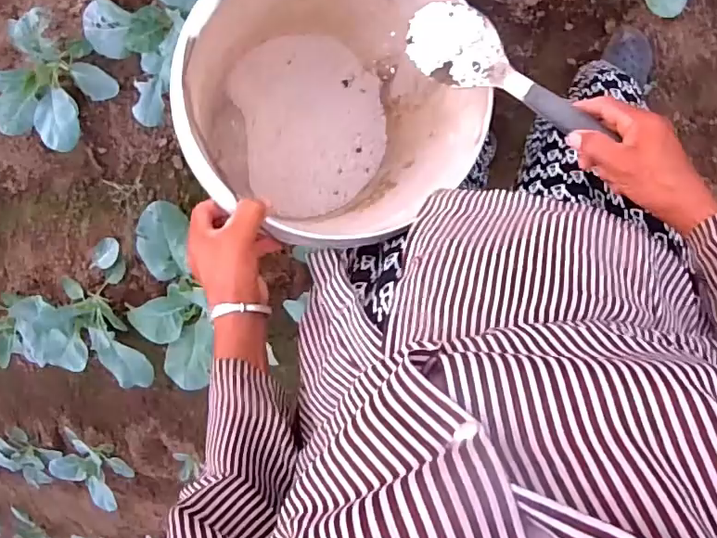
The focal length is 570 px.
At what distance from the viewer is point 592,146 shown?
41.3 cm

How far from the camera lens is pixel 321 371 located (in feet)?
1.42

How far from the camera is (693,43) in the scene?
0.97 metres

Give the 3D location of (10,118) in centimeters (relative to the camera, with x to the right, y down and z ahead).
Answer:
(-84.2, -32.8, 113.6)

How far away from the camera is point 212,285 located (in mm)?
462

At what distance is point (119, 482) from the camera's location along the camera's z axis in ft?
6.35

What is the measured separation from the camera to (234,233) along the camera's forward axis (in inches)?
18.34

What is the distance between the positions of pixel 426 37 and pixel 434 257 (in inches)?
8.47

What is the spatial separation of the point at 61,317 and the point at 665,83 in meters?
1.56

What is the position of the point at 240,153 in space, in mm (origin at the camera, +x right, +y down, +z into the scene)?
(-176, -167, 815)

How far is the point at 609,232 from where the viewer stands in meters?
0.45

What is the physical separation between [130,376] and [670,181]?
1.45 metres

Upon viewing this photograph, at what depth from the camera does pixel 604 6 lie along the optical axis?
0.95m

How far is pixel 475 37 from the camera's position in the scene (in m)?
0.48

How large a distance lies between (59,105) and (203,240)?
0.92 m

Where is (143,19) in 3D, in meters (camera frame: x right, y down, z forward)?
(-0.427, -0.461, 0.961)

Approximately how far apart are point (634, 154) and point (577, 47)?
778 mm
